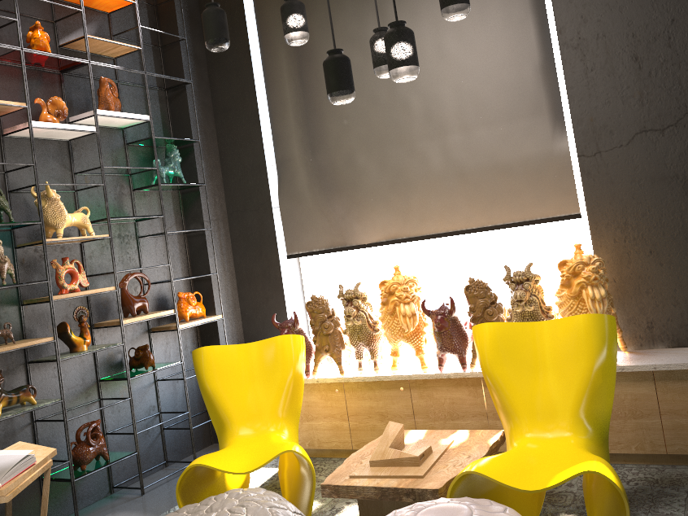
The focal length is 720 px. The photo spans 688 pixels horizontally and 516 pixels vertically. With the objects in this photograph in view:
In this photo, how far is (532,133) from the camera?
4.51 m

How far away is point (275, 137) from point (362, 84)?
0.83 meters

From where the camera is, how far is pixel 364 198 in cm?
509

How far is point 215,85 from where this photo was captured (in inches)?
223

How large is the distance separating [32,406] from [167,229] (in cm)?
177

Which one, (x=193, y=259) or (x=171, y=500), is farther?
(x=193, y=259)

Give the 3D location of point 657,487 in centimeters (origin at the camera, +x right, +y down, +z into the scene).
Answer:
(148, 108, 352)

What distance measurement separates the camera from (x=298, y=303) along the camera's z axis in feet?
18.6

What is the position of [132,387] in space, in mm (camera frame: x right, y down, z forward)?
(-1424, 865, 4921)

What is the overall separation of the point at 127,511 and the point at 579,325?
280cm

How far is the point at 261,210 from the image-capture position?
555 centimetres

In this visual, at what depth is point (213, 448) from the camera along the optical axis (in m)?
5.46

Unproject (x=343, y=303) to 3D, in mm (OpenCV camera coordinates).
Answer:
(-3, 279, 4526)

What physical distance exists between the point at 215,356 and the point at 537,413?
5.90ft

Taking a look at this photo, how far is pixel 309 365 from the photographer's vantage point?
474 cm

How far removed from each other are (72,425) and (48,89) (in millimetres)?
2107

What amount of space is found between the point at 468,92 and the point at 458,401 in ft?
6.47

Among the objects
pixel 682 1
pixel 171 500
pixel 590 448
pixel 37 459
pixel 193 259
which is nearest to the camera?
pixel 590 448

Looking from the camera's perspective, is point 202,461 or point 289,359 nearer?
point 202,461

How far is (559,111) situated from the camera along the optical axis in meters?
4.45

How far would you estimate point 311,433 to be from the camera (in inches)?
188

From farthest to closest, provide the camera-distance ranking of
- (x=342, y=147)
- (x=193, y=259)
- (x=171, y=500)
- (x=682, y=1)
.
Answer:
(x=193, y=259) → (x=342, y=147) → (x=171, y=500) → (x=682, y=1)
